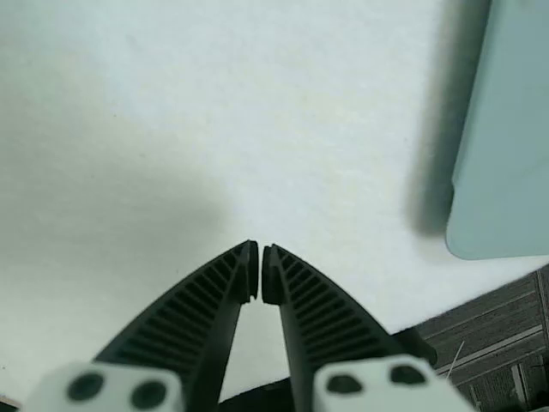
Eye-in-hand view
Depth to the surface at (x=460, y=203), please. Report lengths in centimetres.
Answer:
15.5
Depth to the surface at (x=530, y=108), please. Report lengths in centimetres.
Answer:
14.5
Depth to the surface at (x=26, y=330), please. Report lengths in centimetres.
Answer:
16.3
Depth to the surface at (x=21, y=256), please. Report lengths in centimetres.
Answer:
14.9
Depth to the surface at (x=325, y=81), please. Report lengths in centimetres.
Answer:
14.0
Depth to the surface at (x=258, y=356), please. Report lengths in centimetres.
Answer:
18.4
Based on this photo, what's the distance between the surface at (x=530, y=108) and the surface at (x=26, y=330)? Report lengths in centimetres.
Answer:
21.8
